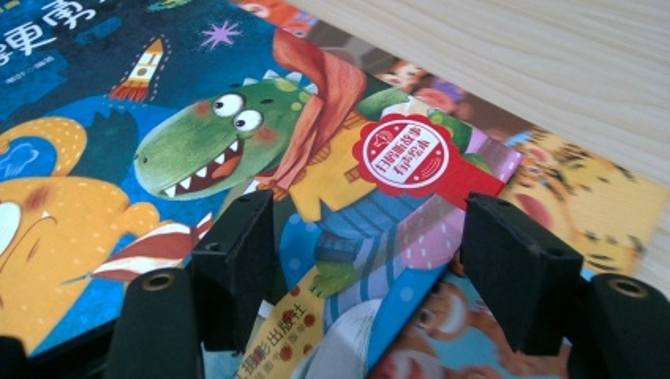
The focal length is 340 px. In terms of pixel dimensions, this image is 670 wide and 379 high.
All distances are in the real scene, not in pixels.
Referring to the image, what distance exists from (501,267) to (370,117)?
7.1cm

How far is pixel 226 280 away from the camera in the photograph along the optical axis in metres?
0.06

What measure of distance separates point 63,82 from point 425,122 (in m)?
0.16

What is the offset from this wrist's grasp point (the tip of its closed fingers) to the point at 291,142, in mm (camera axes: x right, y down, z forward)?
(-24, -23, 7)

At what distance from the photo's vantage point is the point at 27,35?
179 millimetres

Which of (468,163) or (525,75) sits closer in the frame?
(468,163)

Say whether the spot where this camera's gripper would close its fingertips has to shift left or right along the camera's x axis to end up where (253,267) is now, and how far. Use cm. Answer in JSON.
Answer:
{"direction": "left", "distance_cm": 2.7}

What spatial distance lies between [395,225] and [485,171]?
0.03m

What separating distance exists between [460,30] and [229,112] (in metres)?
0.16

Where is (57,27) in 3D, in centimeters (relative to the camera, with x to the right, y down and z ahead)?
(-14.5, -8.5, 17.9)

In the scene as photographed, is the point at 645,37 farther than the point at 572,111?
Yes

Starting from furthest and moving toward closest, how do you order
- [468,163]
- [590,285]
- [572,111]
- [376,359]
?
[572,111], [468,163], [376,359], [590,285]

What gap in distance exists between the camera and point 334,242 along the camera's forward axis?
0.315 feet

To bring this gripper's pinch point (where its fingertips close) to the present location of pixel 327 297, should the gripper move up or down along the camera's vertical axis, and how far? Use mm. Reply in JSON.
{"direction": "down", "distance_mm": 21}

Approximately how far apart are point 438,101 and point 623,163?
93 mm

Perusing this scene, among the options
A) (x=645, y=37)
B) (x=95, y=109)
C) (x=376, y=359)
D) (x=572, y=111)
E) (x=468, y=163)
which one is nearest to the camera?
(x=376, y=359)

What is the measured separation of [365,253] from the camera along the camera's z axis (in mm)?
94

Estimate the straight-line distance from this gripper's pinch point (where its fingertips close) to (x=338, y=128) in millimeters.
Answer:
31

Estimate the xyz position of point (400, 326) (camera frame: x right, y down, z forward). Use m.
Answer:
(0.018, 0.038, 0.096)

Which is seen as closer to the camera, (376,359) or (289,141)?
(376,359)

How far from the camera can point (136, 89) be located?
0.15m

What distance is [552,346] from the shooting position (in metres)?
0.07

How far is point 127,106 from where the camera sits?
14.0 cm

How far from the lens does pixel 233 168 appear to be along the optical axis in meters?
0.11

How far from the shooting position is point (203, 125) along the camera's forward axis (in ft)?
0.42

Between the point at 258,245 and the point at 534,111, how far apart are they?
0.17 metres

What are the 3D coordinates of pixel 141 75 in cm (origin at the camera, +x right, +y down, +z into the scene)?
(-8.7, -5.2, 15.4)
